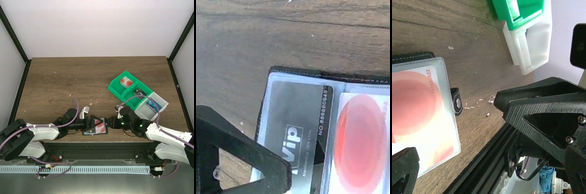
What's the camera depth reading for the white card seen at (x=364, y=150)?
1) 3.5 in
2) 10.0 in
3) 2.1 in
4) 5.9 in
4
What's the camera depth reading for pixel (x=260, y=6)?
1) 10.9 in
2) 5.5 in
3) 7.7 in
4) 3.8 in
1
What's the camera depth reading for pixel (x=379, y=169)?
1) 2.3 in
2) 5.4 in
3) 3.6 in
2
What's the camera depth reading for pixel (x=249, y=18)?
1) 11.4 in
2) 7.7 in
1
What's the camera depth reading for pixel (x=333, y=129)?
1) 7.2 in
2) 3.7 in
1
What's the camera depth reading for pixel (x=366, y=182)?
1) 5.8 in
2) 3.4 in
1
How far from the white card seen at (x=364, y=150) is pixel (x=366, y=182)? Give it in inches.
0.6 in
